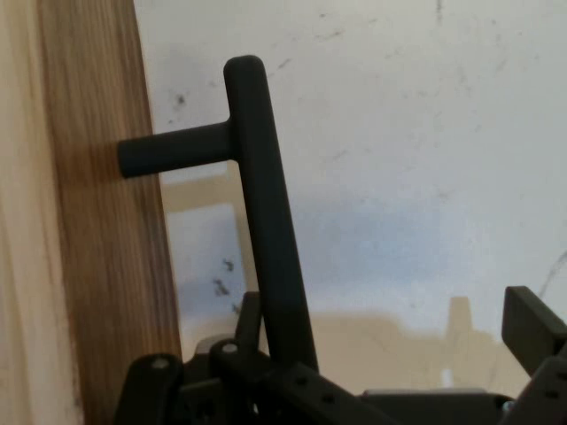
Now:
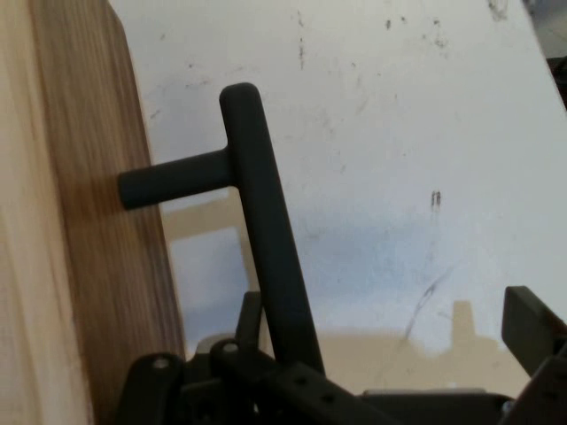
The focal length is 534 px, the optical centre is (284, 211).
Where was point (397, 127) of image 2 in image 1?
[537, 86]
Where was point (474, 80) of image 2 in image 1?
out of view
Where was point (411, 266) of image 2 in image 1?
[548, 228]
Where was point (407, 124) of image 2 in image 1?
[547, 84]
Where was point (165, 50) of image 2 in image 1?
out of view
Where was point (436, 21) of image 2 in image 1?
out of view
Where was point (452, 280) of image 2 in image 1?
out of view
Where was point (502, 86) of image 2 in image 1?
out of view
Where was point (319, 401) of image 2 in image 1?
on the gripper
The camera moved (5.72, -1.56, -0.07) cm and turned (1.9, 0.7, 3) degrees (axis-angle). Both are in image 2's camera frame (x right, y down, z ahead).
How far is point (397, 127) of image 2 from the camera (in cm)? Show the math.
Same point in image 1: (537, 86)
Lens distortion: small
Corrected for the turn = (537, 86) rotated by (-1.9, -0.7, -3) degrees = (521, 92)
Shift in x = 521 - 397 = 124 px
Pixels from centre = 521 - 284 = 237 px
Depth = (focal length * move right - pixels from centre * move ahead) / shift = (534 * 5.72 - 237 * (-0.07)) / 124 = (3054.48 - (-16.59)) / 124 = 3071.07 / 124 = 24.8 cm
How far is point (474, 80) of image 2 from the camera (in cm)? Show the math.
Same point in image 1: out of view, so can't triangulate
Depth ≈ 25.7 cm
